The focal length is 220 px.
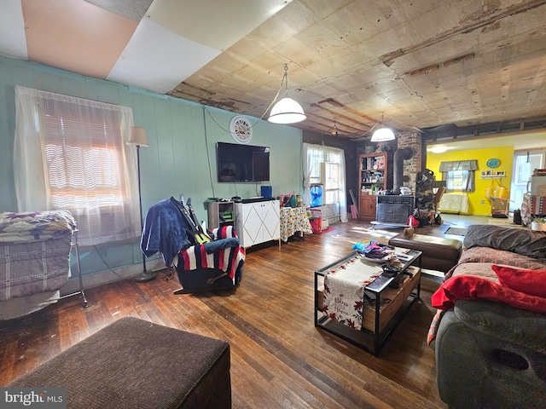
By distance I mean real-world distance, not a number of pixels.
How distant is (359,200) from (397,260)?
5.45m

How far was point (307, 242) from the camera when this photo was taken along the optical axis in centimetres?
460

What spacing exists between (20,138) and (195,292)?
2.37 meters

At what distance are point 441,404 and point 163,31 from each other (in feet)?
10.7

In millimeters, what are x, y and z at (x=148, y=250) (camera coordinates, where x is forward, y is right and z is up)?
(2609, -1443, -541)

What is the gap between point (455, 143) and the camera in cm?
648

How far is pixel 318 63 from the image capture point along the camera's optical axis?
2.50m

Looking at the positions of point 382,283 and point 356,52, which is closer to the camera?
point 382,283

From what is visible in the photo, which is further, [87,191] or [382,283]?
[87,191]

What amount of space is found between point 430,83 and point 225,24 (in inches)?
111

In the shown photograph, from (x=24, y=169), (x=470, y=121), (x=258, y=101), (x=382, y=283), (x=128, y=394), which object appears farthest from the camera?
(x=470, y=121)

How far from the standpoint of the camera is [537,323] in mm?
951

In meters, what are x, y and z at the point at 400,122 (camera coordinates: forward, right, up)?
(5.17, 2.94, 1.90)

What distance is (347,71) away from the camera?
2699 mm

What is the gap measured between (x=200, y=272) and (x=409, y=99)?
4.10 metres

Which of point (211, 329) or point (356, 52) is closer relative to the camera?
point (211, 329)

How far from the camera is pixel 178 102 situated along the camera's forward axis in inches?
134

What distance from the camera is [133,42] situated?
6.73 ft

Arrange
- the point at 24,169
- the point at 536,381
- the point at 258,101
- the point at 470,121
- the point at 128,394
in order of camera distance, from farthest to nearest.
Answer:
the point at 470,121
the point at 258,101
the point at 24,169
the point at 536,381
the point at 128,394

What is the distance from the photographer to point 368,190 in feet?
23.2

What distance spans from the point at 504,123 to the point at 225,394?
296 inches

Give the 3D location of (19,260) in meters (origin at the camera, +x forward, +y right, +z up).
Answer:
(1.92, -2.17, -0.48)

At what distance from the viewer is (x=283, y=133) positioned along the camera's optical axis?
16.6ft
